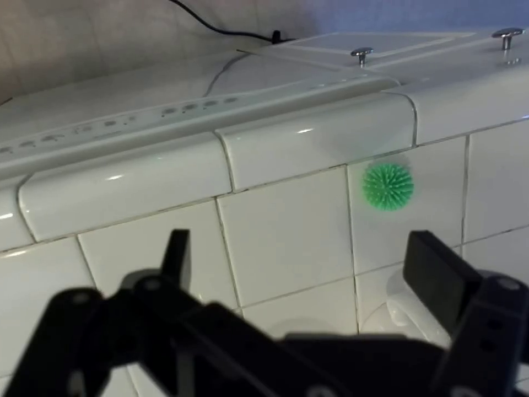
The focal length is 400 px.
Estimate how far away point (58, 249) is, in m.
0.313
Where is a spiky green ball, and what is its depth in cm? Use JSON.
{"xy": [388, 185], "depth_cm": 31.5}
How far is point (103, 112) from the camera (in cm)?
48.7
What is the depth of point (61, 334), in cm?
9.4
